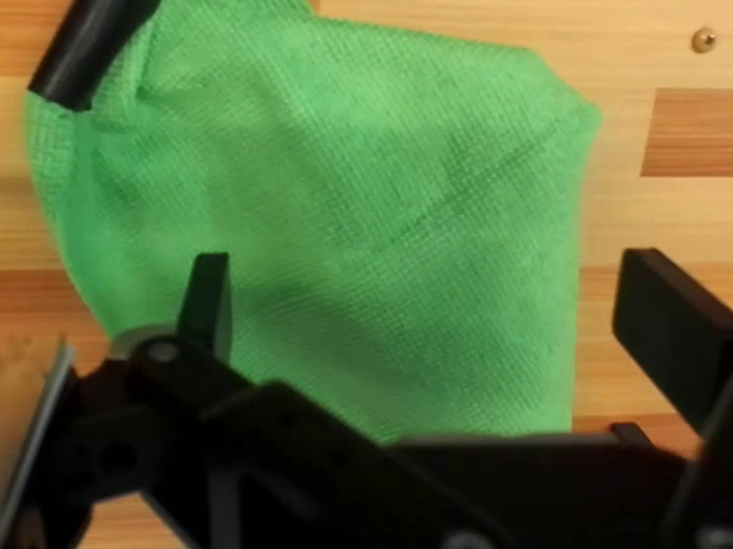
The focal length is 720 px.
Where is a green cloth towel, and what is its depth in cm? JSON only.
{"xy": [351, 152], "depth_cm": 19.3}
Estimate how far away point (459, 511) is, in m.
0.072
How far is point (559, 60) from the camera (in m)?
0.219
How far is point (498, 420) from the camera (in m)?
0.213
